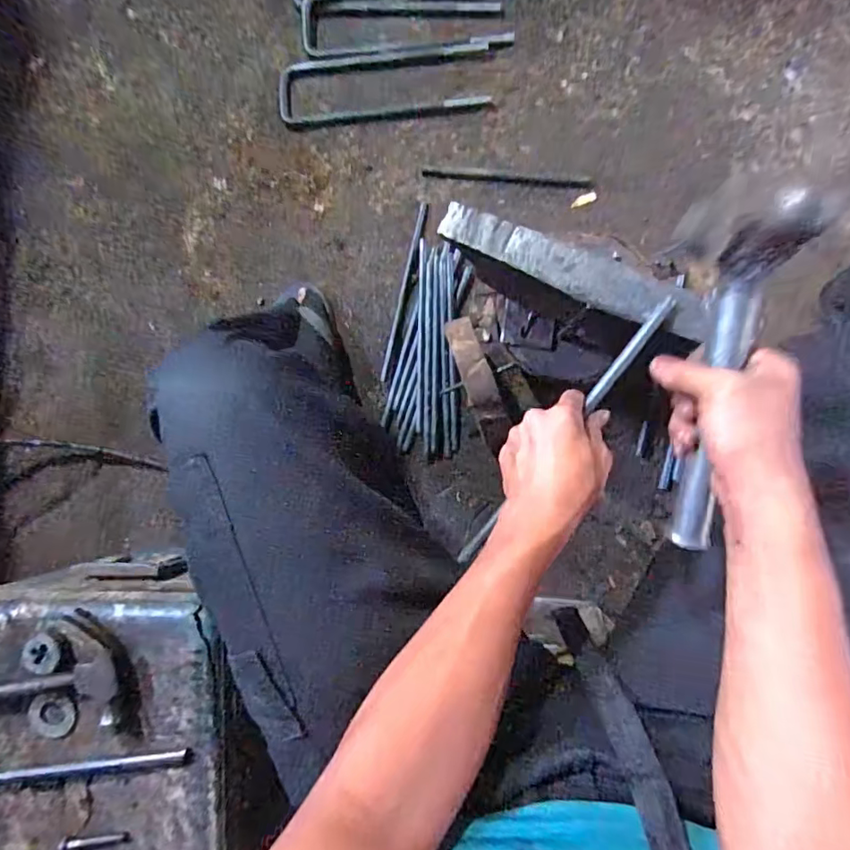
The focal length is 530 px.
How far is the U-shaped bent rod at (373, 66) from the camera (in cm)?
91.0
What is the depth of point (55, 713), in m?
0.50
